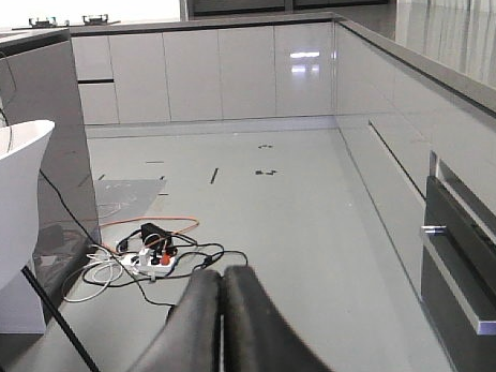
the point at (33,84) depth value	5.7 feet
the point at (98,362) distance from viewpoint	5.3 feet
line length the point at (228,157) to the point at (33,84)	4.4 feet
